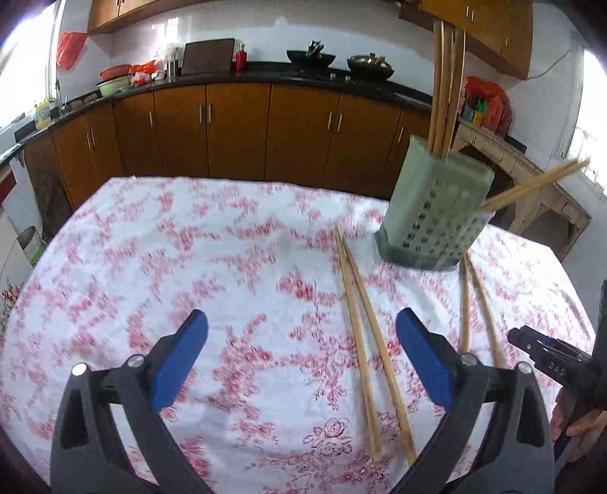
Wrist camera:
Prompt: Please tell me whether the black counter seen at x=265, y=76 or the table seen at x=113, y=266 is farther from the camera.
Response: black counter

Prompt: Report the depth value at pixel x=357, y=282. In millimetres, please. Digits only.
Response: 244

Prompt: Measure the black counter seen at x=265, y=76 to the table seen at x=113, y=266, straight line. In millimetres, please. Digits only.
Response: 1248

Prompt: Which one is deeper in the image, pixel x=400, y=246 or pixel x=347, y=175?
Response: pixel x=347, y=175

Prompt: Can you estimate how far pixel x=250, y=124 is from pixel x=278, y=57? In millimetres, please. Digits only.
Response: 713

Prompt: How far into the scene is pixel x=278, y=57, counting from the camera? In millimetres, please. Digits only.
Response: 1292

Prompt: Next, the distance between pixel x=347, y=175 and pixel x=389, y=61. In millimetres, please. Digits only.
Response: 1048

